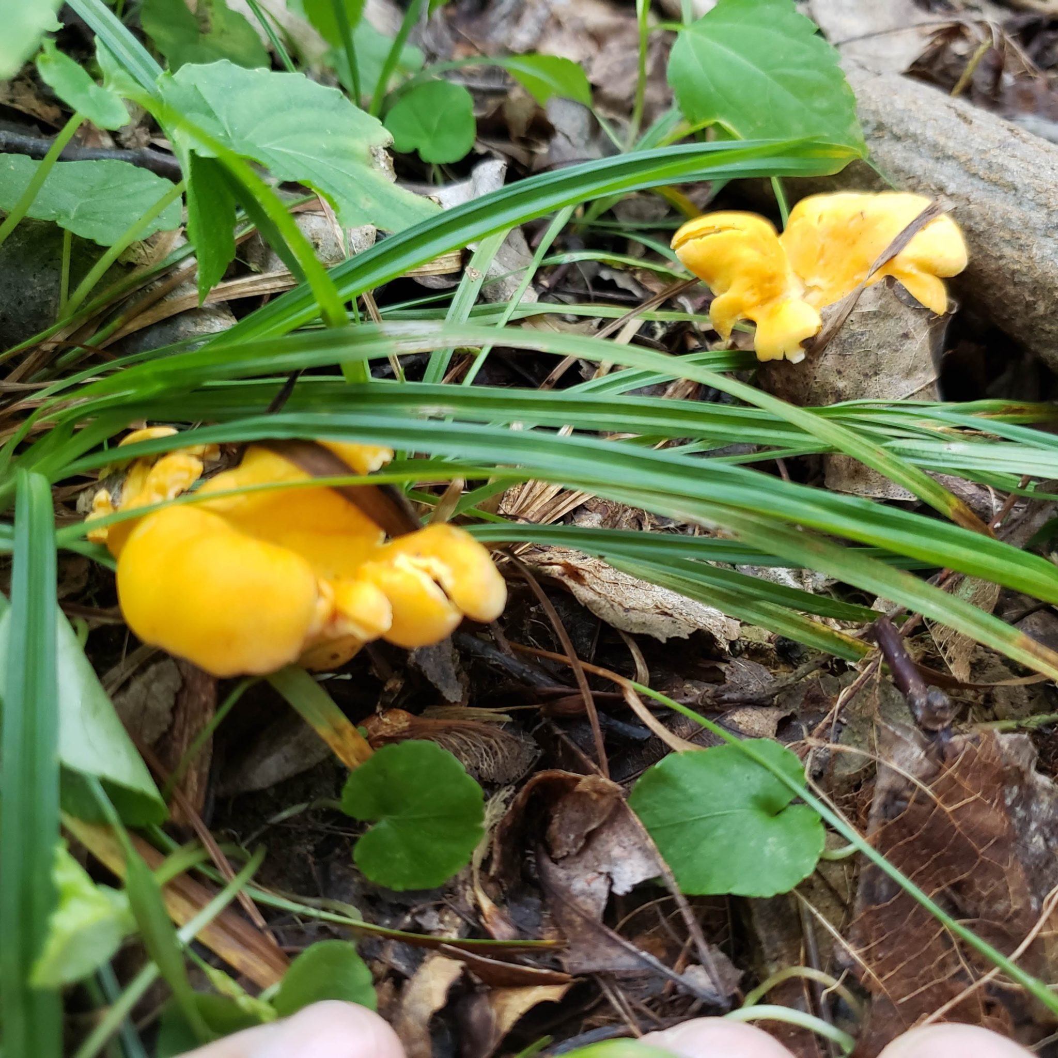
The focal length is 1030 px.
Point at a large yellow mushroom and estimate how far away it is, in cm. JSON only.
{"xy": [283, 565], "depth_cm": 12.5}
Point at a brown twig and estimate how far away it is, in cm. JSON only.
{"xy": [571, 662], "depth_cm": 17.1}
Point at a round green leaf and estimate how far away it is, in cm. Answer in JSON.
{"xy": [730, 819], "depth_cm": 15.2}
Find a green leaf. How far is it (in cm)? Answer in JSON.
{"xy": [537, 205], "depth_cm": 16.2}
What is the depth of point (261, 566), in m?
0.123
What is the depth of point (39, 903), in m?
0.113
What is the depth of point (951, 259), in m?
0.190
